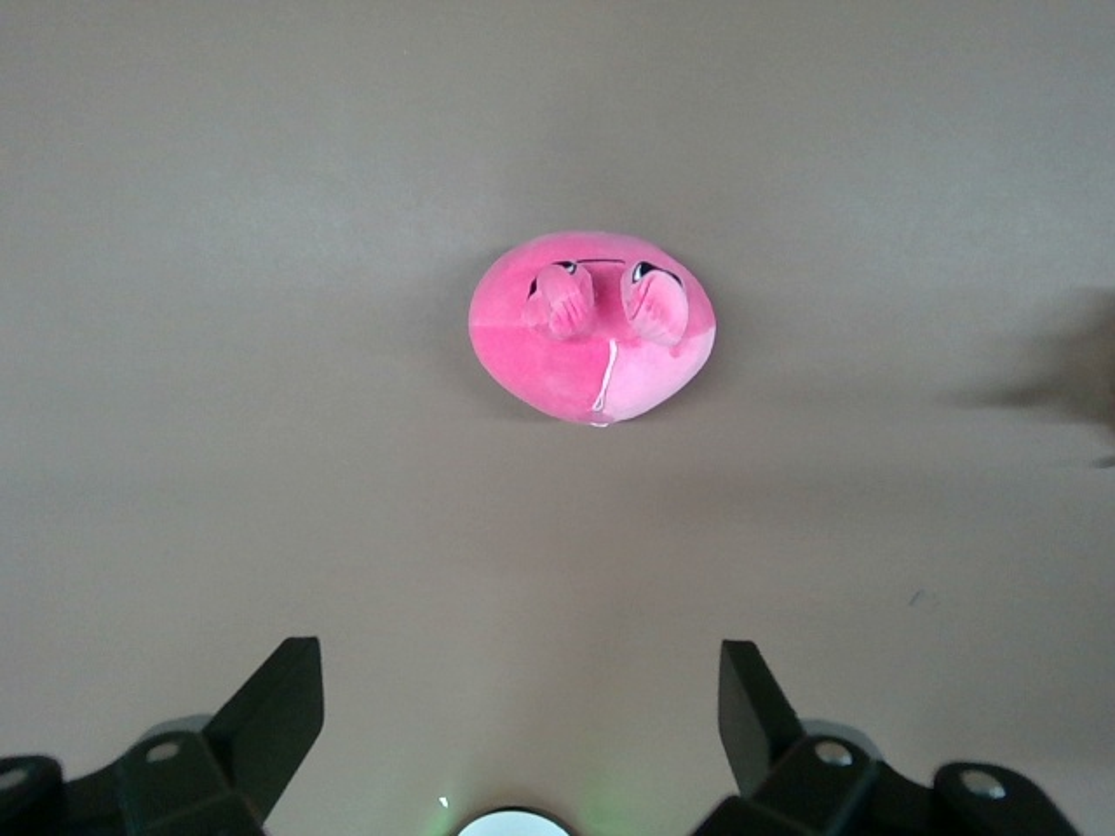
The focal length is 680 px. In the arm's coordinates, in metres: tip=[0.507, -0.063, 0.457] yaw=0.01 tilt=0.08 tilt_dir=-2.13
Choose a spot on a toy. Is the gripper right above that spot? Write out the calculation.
Toy: at (589, 323)
Spot straight below the gripper: (572, 417)
Error right in the image ≈ 0.018 m
Error up in the image ≈ 0.086 m
Image right, in the arm's axes = (cos(yaw), sin(yaw)) = (cos(0.01), sin(0.01)) = (1.000, 0.010)
Image up, in the arm's axes = (-sin(yaw), cos(yaw)) = (-0.010, 1.000)
Move = error right · image right + error up · image up = 0.018 · (1.000, 0.010) + 0.086 · (-0.010, 1.000) = (0.017, 0.086) m
Target = tip + move = (0.507, -0.063) + (0.017, 0.086) = (0.524, 0.023) m
Length of the move = √(0.017² + 0.086²) = 0.088 m
Lined up (within 0.02 m)? 0.088 ≥ 0.02, so no
